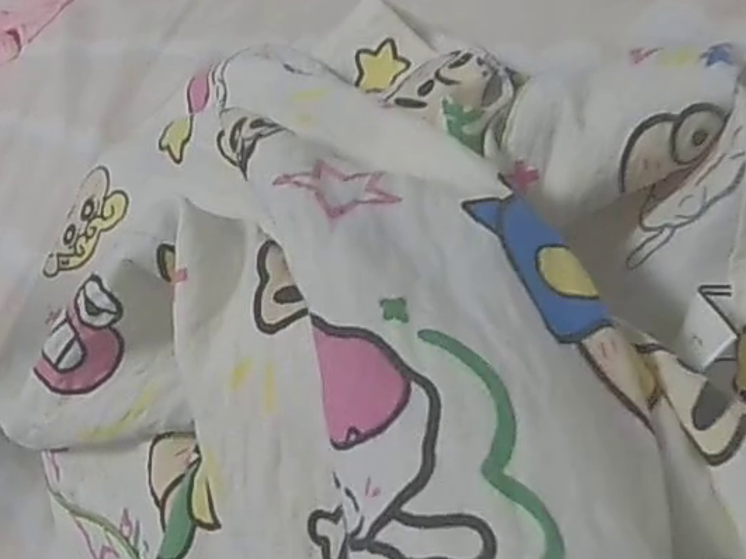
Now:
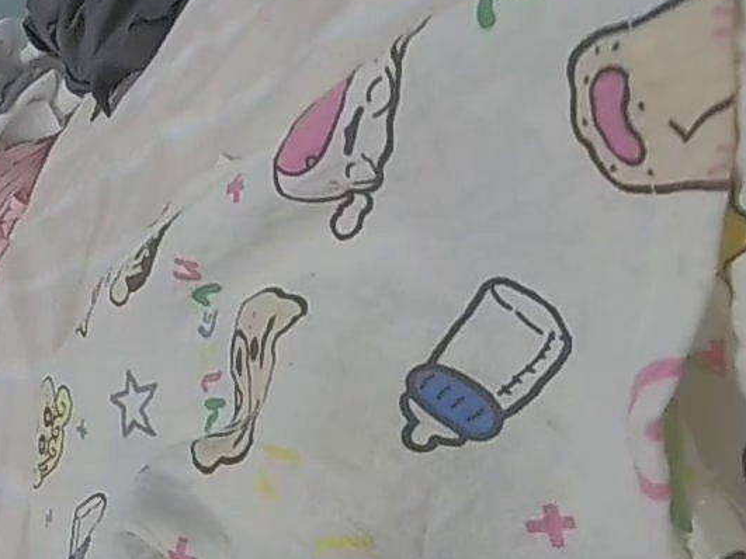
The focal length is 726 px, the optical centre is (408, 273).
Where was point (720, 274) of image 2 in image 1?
moved
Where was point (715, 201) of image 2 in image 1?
moved
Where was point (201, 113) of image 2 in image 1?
out of view
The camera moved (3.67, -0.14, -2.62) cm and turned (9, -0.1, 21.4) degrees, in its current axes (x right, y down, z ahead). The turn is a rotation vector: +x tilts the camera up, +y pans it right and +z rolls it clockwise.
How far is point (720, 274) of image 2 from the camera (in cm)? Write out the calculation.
Match in image 1: it moved, so can't triangulate
Depth: about 8.8 cm
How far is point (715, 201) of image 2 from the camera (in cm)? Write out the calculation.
Match in image 1: it moved, so can't triangulate
Depth: about 8.6 cm
